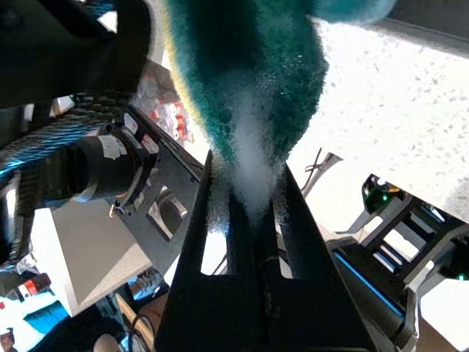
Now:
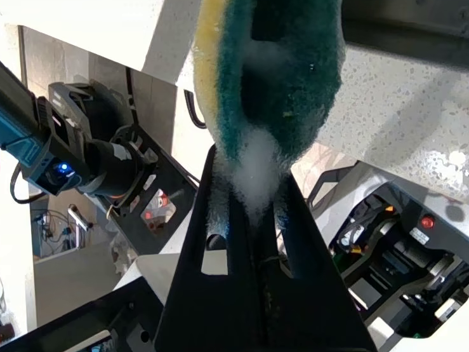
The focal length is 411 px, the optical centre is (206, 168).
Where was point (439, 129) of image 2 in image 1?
out of view
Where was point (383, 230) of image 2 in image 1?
hidden
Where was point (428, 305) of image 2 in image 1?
out of view
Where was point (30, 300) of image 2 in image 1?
[58, 256]
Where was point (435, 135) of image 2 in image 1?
out of view
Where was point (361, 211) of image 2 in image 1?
hidden
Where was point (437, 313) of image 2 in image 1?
out of view
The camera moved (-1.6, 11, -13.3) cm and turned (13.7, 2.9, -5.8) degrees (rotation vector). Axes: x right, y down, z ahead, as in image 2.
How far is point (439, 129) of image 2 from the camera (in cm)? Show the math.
Same point in image 1: out of view, so can't triangulate
Depth ≈ 33.2 cm
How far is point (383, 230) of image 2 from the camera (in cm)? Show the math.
Same point in image 1: hidden, so can't triangulate
Depth ≈ 104.6 cm
